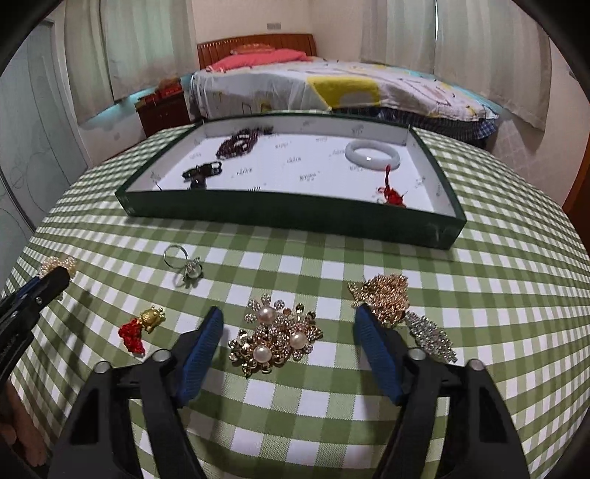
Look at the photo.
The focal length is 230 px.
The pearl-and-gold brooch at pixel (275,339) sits 11 centimetres from the camera.
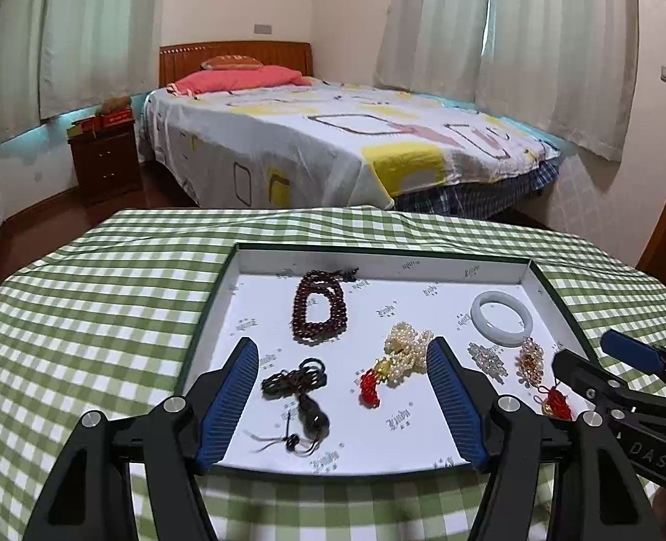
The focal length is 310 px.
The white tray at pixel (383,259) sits 30 centimetres from the camera.
